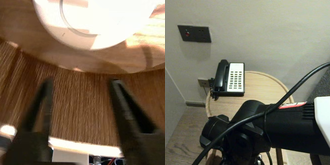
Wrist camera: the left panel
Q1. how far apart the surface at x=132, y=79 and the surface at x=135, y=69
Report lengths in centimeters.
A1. approximately 1.5 centimeters

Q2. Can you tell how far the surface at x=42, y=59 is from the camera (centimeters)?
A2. approximately 21.3 centimeters

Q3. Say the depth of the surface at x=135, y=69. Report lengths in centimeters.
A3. approximately 22.9 centimeters

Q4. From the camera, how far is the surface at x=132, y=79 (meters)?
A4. approximately 0.224 meters

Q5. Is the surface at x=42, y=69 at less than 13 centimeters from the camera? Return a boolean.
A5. false

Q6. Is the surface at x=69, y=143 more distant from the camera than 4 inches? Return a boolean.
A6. true

